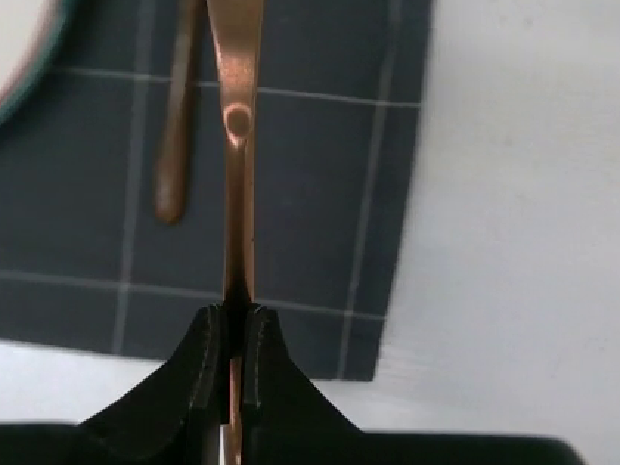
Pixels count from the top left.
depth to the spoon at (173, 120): 0.23 m
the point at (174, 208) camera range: 0.23 m
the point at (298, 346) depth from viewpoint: 0.25 m
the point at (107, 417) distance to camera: 0.08 m
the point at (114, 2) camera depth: 0.22 m
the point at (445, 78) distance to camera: 0.23 m
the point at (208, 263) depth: 0.24 m
